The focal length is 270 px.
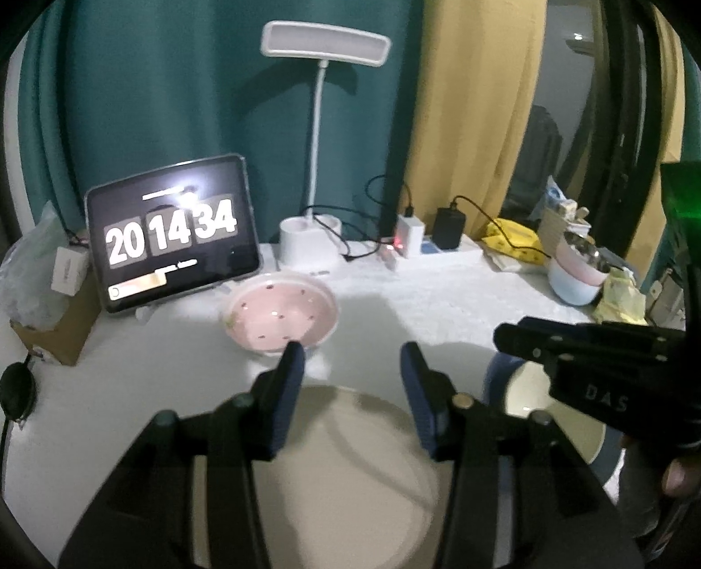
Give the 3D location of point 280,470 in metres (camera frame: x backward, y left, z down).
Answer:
(-0.177, 0.055, 0.149)

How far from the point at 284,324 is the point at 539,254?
0.466m

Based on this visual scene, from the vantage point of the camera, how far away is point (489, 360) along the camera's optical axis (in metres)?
0.295

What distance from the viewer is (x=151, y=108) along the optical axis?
252 mm

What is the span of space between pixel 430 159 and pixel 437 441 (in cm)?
41.4

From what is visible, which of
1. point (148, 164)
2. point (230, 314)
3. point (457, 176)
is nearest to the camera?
point (230, 314)

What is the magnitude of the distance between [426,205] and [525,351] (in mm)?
362

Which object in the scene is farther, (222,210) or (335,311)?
(222,210)

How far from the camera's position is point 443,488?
15.1cm

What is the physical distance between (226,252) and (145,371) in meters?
0.191

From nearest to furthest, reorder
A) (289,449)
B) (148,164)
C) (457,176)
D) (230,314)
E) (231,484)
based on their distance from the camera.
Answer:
(231,484), (289,449), (230,314), (148,164), (457,176)

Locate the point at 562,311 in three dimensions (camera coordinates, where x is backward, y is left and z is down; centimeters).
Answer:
(-36.8, -36.6, 4.9)

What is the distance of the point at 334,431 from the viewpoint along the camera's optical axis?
201mm

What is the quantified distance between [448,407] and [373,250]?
401 millimetres

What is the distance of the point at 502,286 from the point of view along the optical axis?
1.370 ft

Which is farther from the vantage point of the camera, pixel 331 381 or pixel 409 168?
pixel 409 168

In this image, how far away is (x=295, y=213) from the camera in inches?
16.22

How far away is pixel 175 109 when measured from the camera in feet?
0.903

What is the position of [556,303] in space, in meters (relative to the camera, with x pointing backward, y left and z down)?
(-0.385, -0.367, 0.036)

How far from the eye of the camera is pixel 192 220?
315 mm

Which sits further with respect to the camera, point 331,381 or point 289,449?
point 331,381

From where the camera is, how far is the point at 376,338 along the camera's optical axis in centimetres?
31.7

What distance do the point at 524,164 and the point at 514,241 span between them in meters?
0.691
